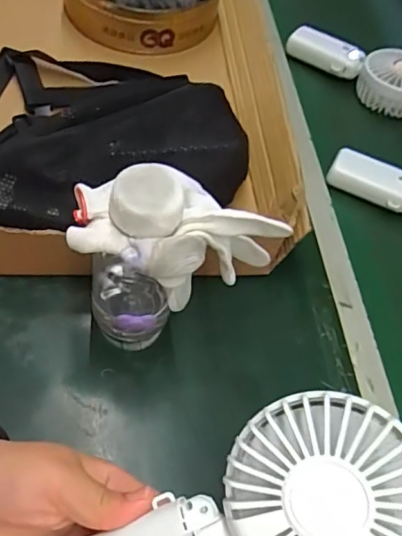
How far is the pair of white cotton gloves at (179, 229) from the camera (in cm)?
32.0
